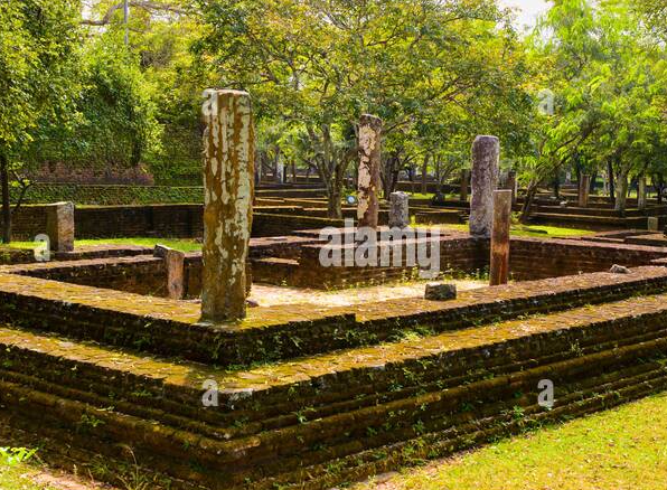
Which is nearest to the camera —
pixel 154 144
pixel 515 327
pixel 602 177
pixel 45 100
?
pixel 515 327

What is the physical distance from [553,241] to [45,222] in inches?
525

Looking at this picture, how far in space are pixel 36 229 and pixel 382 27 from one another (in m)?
10.1

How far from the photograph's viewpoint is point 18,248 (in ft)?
47.7

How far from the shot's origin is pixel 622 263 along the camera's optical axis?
14700 mm

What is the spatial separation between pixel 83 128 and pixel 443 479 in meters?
20.9

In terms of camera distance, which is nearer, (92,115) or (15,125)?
(15,125)

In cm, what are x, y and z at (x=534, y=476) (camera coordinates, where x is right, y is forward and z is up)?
(150, 675, -172)

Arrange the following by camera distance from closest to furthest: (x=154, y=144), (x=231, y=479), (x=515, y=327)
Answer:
1. (x=231, y=479)
2. (x=515, y=327)
3. (x=154, y=144)

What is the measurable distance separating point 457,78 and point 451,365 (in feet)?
58.3

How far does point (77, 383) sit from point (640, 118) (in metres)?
26.7

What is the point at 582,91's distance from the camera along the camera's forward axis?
106ft

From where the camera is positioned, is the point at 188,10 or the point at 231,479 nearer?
the point at 231,479

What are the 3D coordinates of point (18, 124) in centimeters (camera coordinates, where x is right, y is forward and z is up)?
(-500, 1519, 190)

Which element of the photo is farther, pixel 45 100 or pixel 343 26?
pixel 343 26

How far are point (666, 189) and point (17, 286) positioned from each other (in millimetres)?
44181

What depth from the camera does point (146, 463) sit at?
6.41 metres

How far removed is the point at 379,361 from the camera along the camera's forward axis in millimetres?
7315

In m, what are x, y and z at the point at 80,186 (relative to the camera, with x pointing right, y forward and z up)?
(-8.15, 30.52, 1.86)

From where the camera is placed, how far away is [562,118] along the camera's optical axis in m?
32.8

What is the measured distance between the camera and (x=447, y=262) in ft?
55.9

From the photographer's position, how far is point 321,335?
24.9 ft

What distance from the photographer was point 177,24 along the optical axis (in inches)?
1425
